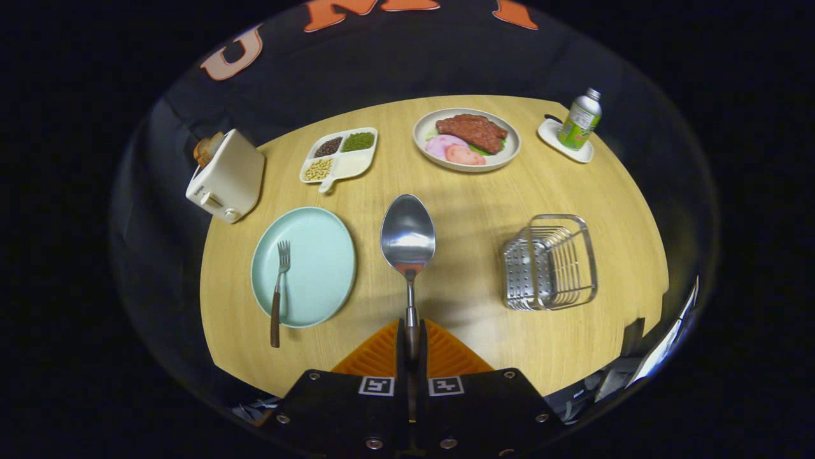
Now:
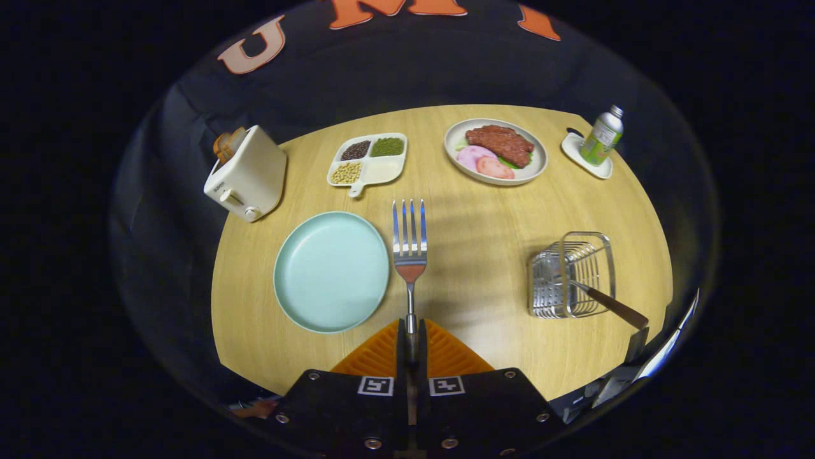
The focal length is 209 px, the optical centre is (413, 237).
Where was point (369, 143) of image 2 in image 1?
[341, 139]
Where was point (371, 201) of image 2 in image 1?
[341, 195]
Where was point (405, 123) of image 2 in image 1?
[378, 118]
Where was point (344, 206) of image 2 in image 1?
[315, 202]
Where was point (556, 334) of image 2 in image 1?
[538, 327]
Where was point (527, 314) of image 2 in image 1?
[503, 306]
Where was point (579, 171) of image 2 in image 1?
[557, 155]
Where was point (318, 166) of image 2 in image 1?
[292, 164]
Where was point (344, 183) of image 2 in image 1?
[315, 179]
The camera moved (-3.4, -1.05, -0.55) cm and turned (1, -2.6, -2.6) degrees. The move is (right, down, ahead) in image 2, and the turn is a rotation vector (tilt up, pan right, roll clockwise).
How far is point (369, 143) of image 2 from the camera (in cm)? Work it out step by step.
In image 1: (341, 139)
Lens distortion: too large to triangulate
Depth by eye ≈ 42.7 cm
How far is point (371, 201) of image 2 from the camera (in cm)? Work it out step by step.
In image 1: (341, 195)
Lens distortion: too large to triangulate
Depth by eye ≈ 36.5 cm
